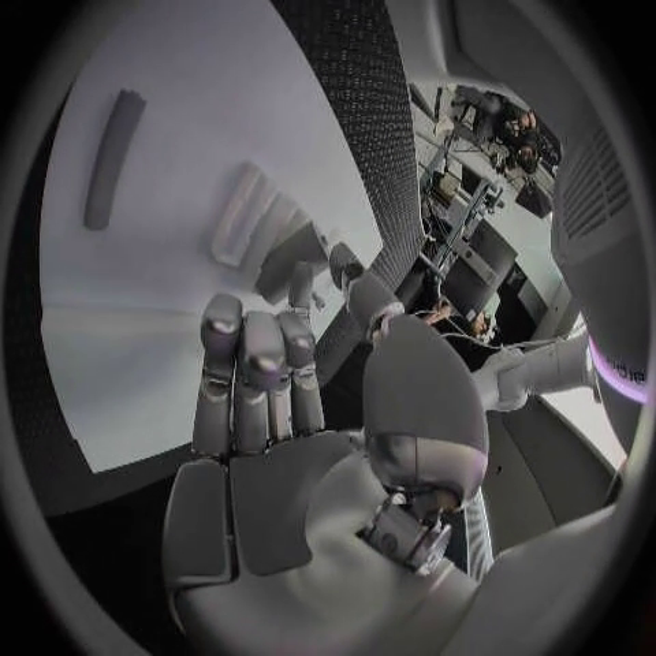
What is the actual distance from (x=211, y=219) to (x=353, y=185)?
143mm

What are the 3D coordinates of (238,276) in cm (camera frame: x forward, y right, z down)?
(13.7, -6.8, -3.2)

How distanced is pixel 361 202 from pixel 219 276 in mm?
170

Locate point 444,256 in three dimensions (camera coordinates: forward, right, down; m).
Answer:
(1.024, 0.804, -0.373)

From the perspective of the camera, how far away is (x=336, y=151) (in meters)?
0.131

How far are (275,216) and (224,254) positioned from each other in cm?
4.6

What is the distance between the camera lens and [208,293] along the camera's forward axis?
0.124 m

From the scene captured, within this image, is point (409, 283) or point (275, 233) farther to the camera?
point (409, 283)

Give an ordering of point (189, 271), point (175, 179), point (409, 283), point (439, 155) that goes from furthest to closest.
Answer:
point (409, 283) → point (439, 155) → point (189, 271) → point (175, 179)

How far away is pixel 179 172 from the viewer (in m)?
0.067

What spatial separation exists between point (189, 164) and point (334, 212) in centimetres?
13.9

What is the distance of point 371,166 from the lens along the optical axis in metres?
0.172

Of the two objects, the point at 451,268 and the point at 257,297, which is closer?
the point at 257,297

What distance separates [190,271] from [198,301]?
0.076 feet

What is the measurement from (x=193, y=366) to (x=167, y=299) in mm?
70

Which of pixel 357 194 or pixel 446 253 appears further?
pixel 446 253

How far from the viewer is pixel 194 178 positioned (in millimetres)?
75

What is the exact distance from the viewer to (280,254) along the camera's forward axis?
0.479 ft

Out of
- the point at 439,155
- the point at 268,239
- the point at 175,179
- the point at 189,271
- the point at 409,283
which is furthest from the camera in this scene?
the point at 409,283

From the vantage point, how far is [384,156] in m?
0.175

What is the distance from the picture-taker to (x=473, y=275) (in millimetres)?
922

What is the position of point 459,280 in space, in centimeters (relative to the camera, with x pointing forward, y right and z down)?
(100.1, 90.2, -24.2)

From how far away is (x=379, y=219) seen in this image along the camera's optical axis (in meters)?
0.257
